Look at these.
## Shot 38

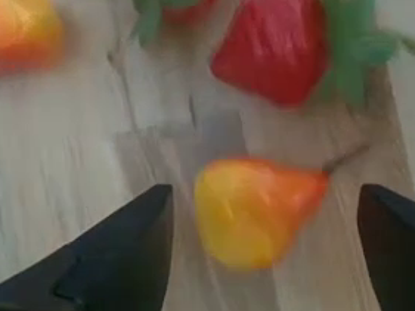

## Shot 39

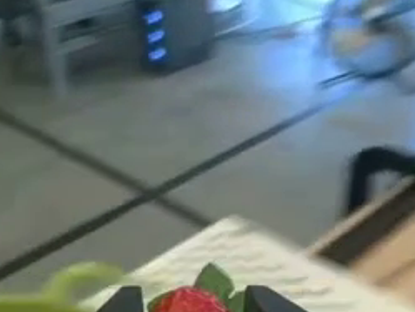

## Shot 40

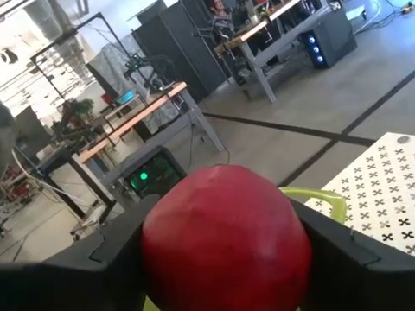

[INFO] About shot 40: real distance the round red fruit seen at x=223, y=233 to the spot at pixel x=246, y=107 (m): 3.931
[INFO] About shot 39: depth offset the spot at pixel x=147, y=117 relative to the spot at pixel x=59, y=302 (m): 3.016
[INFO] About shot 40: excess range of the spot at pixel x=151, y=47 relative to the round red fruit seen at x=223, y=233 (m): 4.083
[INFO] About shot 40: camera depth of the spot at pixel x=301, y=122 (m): 2.688
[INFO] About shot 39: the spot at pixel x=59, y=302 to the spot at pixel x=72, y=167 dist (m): 2.584
